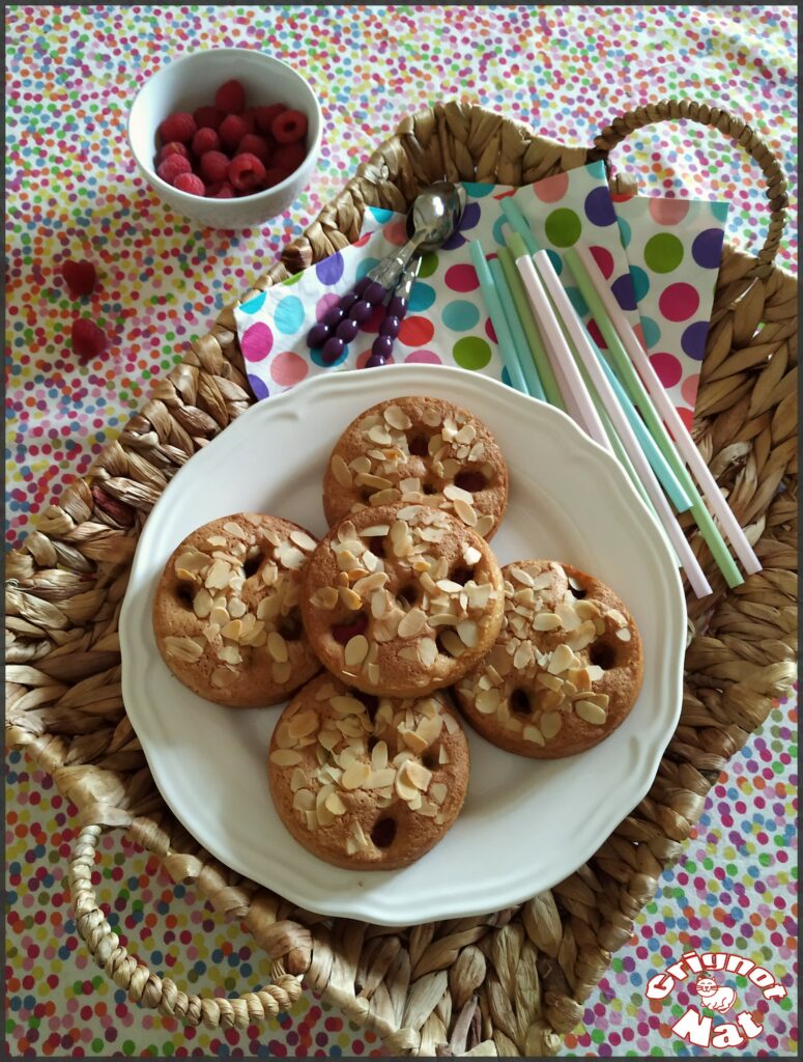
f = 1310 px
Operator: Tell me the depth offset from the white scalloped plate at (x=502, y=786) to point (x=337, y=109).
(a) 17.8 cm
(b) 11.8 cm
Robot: (a) 17.8 cm
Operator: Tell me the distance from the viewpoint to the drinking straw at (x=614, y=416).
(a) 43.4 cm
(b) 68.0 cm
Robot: (b) 68.0 cm
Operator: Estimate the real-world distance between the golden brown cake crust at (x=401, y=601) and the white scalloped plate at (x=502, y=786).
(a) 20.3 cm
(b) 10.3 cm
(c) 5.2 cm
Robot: (b) 10.3 cm
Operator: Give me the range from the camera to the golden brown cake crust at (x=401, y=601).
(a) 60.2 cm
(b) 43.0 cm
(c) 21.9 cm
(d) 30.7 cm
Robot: (a) 60.2 cm
